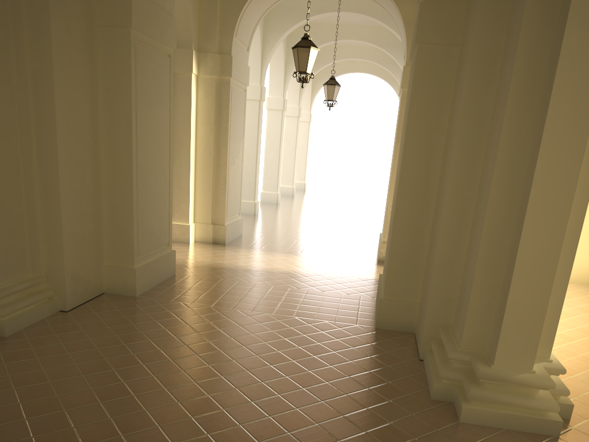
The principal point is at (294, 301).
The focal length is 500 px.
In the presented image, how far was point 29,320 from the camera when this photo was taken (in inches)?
237

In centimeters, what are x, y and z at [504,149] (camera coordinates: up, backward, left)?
(136, -450, -187)

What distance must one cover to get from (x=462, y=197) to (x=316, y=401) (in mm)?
2678

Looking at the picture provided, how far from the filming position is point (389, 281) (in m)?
6.78

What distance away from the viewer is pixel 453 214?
215 inches

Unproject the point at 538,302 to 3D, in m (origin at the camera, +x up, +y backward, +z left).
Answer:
(-0.01, -4.48, -2.17)

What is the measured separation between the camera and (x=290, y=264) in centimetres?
1024

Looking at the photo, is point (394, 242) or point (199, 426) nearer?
point (199, 426)

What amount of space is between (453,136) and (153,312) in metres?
4.34

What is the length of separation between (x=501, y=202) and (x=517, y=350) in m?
1.37

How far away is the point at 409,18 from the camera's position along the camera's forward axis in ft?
32.2

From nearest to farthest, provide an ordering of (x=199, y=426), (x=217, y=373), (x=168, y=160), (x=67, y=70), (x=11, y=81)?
1. (x=199, y=426)
2. (x=217, y=373)
3. (x=11, y=81)
4. (x=67, y=70)
5. (x=168, y=160)

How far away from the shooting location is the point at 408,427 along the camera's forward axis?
447 cm

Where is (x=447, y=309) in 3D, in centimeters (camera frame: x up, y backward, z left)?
(-9, -575, -175)

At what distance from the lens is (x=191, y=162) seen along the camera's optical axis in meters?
11.0

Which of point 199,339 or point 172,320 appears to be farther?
point 172,320

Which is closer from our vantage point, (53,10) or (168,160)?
(53,10)

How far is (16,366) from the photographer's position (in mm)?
4993

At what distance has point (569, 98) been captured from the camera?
400cm

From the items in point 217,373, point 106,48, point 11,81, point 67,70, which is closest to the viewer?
point 217,373

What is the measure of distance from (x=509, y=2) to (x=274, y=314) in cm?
450

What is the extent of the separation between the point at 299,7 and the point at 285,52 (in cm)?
394

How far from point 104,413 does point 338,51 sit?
21.5 meters
